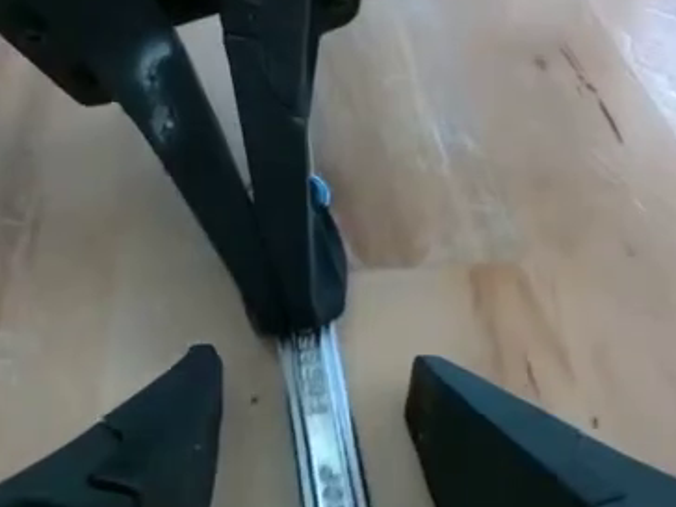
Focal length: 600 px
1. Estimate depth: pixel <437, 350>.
It's 0.112 meters away.
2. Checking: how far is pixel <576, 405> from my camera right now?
0.105 meters, roughly.
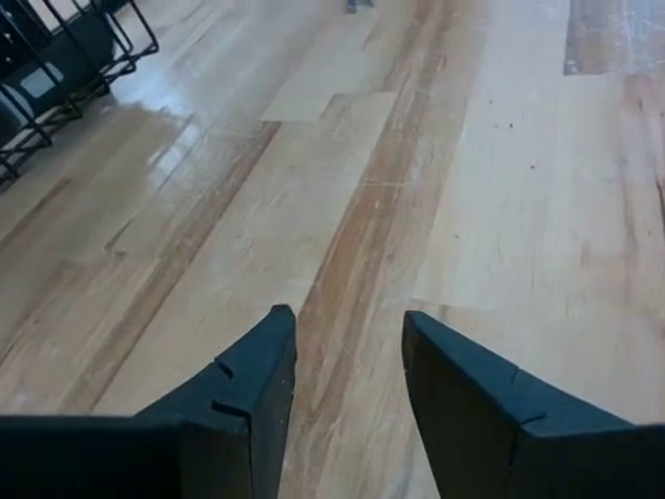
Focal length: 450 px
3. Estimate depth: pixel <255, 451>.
It's 0.061 meters away.
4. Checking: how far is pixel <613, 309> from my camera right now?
0.166 meters, roughly.
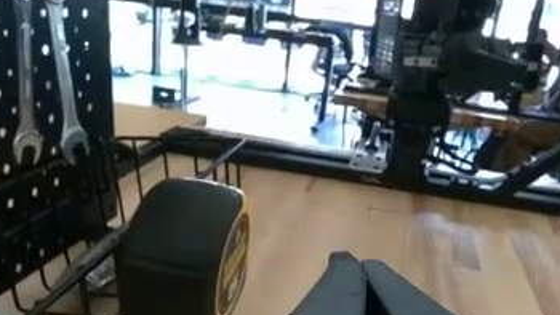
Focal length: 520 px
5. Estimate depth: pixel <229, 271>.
It's 0.248 meters away.
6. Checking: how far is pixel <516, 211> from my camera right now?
0.572 meters, roughly.
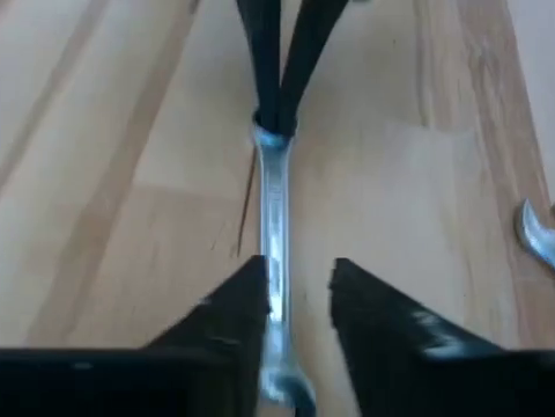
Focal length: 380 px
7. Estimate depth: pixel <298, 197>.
It's 0.152 meters away.
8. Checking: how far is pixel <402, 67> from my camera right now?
0.195 meters, roughly.
